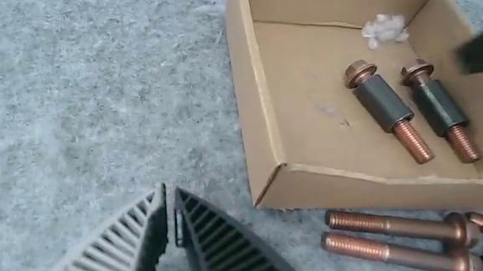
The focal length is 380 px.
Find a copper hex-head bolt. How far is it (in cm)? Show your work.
Location: (380, 100)
Edge pixels: (351, 65), (431, 158)
Size in the image = sqrt((431 - 351)**2 + (158 - 65)**2) = 123 px
Real size ~ 7.5 cm
Distance = focal length * real size / size in the image = 380 * 7.5 / 123 = 23.2 cm
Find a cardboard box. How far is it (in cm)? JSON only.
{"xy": [316, 151], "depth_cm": 22.3}
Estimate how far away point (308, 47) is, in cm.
27.3
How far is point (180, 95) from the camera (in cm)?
23.7
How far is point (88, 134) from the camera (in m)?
0.213
